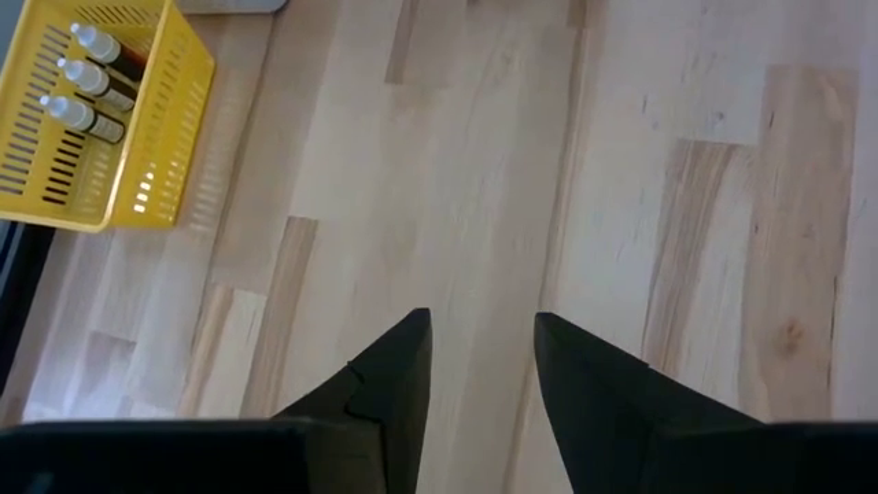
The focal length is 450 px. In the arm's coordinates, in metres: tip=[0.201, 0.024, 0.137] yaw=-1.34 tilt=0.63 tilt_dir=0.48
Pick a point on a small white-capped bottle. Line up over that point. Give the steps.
Small white-capped bottle: at (80, 117)
Where the gripper would land: (508, 349)
Gap right in the image ≈ -0.272 m
Gap up in the image ≈ 0.150 m
Image right, in the arm's axes = (cos(yaw), sin(yaw)) = (cos(-1.34), sin(-1.34)) = (0.229, -0.973)
Image up, in the arm's axes = (-sin(yaw), cos(yaw)) = (0.973, 0.229)
Move = gap right × image right + gap up × image up = -0.272 × (0.229, -0.973) + 0.150 × (0.973, 0.229) = (0.084, 0.299) m
Goal = tip + move = (0.201, 0.024) + (0.084, 0.299) = (0.285, 0.323) m
Length of the move = √(0.084² + 0.299²) = 0.311 m
Lined up before the move (within 0.02 m)? 0.311 ≥ 0.02, so no
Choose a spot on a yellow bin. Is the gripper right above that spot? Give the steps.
Yellow bin: at (84, 184)
Where the gripper would land: (508, 349)
Gap right in the image ≈ -0.298 m
Gap up in the image ≈ 0.118 m
Image right, in the arm's axes = (cos(yaw), sin(yaw)) = (cos(-1.34), sin(-1.34)) = (0.229, -0.973)
Image up, in the arm's axes = (-sin(yaw), cos(yaw)) = (0.973, 0.229)
Move = gap right × image right + gap up × image up = -0.298 × (0.229, -0.973) + 0.118 × (0.973, 0.229) = (0.047, 0.317) m
Goal = tip + move = (0.201, 0.024) + (0.047, 0.317) = (0.248, 0.341) m
Length of the move = √(0.047² + 0.317²) = 0.320 m
Lined up (within 0.02 m)? 0.320 ≥ 0.02, so no
